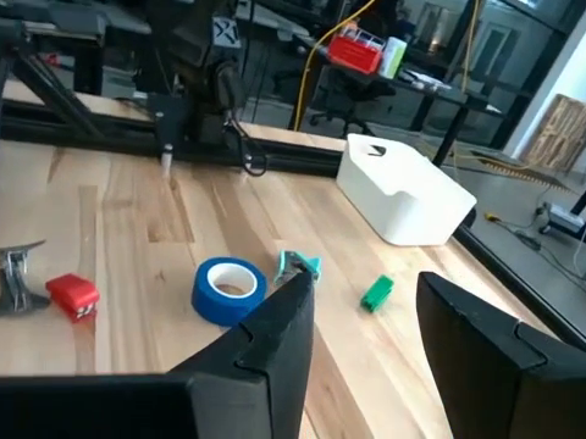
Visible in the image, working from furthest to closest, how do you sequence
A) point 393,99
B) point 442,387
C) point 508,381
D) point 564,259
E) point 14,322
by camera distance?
1. point 393,99
2. point 564,259
3. point 14,322
4. point 442,387
5. point 508,381

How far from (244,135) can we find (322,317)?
0.321 meters

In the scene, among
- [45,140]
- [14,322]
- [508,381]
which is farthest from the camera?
[45,140]

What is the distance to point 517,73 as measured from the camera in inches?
179.44

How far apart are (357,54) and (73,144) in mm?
2012

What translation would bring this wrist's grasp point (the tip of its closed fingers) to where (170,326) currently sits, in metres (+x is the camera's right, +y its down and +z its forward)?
(-0.116, 0.065, 0.211)

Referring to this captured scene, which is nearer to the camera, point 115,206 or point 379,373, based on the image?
point 379,373

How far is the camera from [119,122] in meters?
0.548

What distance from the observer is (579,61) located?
4262 millimetres

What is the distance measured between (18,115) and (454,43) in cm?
453.9

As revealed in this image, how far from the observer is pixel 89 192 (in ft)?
1.427

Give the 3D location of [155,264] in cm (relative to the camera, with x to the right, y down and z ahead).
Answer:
(-12.3, 4.0, 37.3)

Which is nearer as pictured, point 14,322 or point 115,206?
point 14,322

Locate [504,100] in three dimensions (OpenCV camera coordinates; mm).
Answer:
(2674, -1505, 4719)

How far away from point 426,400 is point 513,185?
4449mm

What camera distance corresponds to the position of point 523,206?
362.2cm

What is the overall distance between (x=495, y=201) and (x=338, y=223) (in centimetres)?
343.4

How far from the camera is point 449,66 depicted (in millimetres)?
4172

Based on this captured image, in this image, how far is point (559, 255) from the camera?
2.905 metres

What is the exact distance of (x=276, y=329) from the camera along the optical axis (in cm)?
7.3

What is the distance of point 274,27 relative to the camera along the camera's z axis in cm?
102.2

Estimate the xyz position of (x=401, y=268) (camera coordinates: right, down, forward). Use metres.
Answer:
(0.136, 0.062, 0.486)

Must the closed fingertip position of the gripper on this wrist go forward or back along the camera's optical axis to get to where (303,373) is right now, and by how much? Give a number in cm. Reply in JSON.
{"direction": "back", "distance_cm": 1.9}

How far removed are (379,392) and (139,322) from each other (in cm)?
19.8

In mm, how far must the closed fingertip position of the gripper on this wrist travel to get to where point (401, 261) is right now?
414

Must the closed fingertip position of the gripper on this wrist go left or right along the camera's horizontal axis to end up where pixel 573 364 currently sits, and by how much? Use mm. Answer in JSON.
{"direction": "right", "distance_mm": 21}

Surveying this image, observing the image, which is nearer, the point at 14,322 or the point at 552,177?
the point at 14,322
